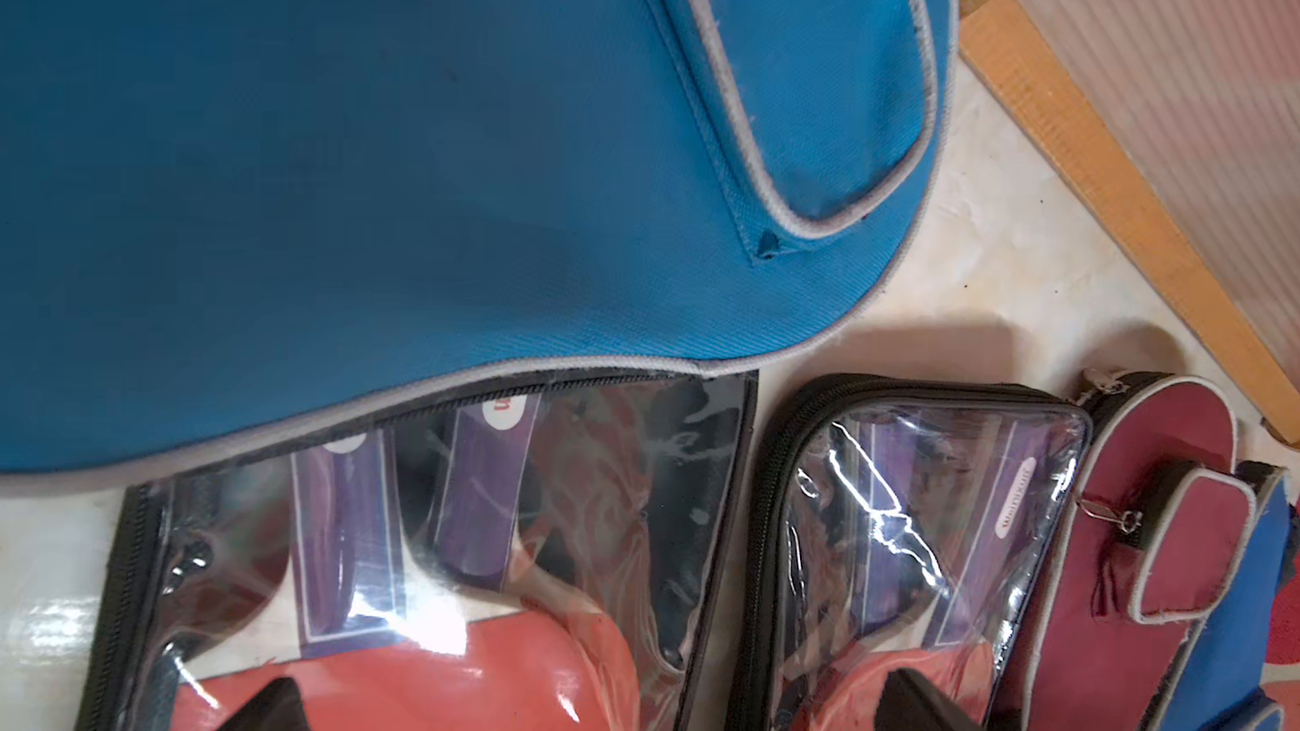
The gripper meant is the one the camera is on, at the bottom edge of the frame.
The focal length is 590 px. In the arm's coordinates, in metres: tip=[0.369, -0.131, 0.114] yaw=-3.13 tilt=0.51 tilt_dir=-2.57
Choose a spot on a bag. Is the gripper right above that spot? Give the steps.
Bag: at (463, 564)
Going straight down, the gripper lands at: (468, 511)
Gap right in the image ≈ -0.002 m
Gap up in the image ≈ -0.014 m
Image right, in the arm's axes = (cos(yaw), sin(yaw)) = (cos(-3.13), sin(-3.13)) = (-1.000, -0.012)
Image up, in the arm's axes = (-sin(yaw), cos(yaw)) = (0.012, -1.000)
Move = gap right · image right + gap up · image up = -0.002 · (-1.000, -0.012) + (-0.014) · (0.012, -1.000) = (0.002, 0.014) m
Goal = tip + move = (0.369, -0.131) + (0.002, 0.014) = (0.371, -0.117) m
Length of the move = √(0.002² + 0.014²) = 0.014 m
Lined up (within 0.02 m)? 0.014 < 0.02, so yes
